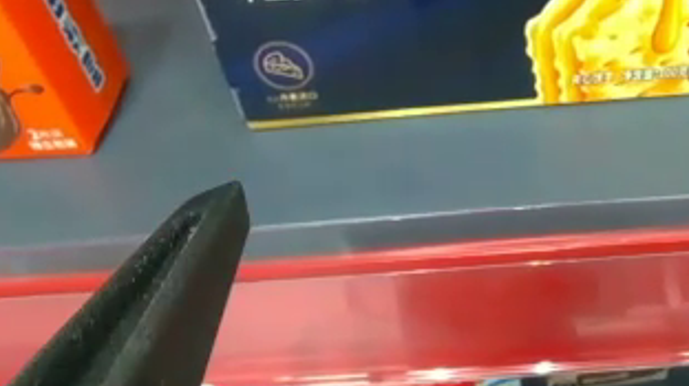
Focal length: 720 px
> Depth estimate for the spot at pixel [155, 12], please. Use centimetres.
35.4
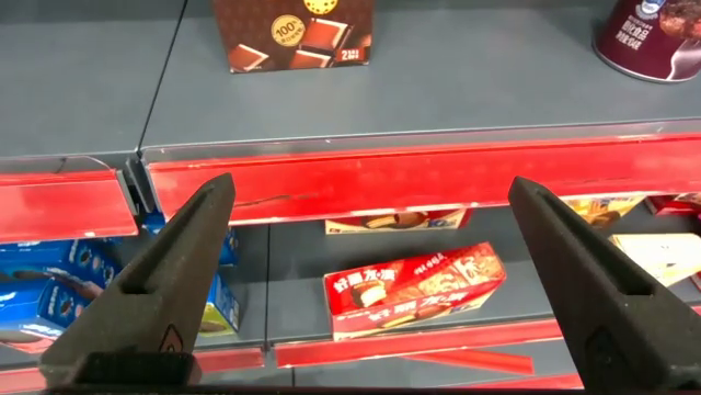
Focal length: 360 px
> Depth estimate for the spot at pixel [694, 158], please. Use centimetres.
22.7
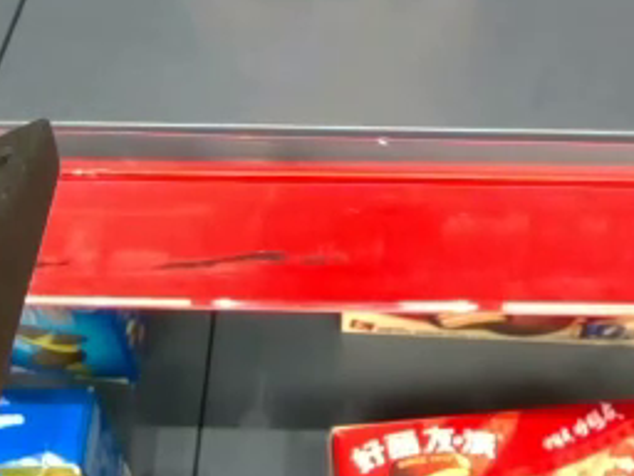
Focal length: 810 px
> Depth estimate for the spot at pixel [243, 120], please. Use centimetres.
26.8
